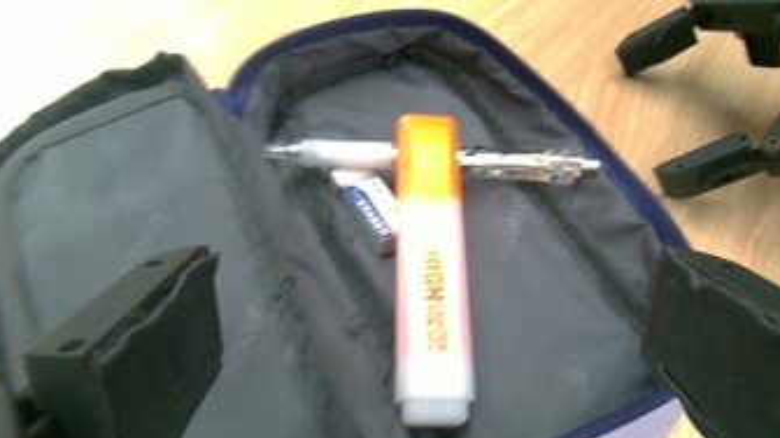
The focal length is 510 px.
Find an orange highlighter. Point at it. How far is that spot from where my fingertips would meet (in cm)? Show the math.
Where the fingertips would meet: pixel (422, 257), depth ≈ 10.8 cm
Orange highlighter: pixel (436, 390), depth ≈ 16.5 cm
Forward = object depth − fingertip depth = 16.5 − 10.8 = 5.7 cm
Right of the fingertips ≈ 0.7 cm
Down from the fingertips ≈ 4.1 cm
Straight-line distance = √(forward² + right² + down²) = √(5.7² + 0.7² + 4.1²) = 7.1 cm
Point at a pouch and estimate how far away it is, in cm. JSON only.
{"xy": [131, 175], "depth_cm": 18.6}
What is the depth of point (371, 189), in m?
0.21
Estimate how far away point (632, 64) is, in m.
0.30
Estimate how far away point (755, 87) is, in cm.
31.6
